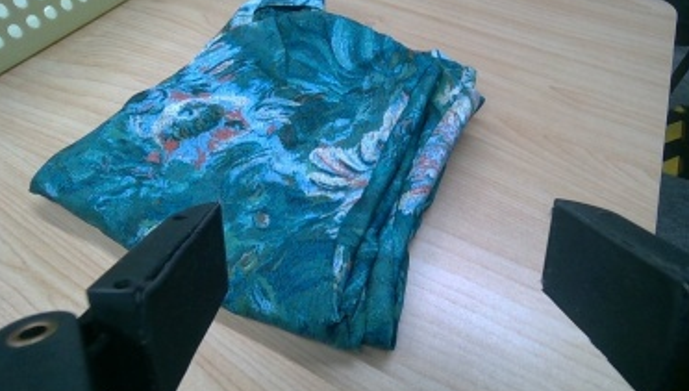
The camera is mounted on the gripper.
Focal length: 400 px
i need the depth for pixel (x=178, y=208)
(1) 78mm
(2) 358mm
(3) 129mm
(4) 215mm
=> 4
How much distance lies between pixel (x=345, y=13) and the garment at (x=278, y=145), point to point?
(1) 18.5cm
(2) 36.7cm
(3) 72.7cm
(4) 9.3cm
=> 1
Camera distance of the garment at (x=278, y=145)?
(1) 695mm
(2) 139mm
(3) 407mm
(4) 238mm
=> 4
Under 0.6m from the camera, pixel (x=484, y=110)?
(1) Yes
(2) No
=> 1
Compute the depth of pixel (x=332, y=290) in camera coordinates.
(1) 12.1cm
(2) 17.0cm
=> 2
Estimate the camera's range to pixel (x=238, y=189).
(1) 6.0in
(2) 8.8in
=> 2
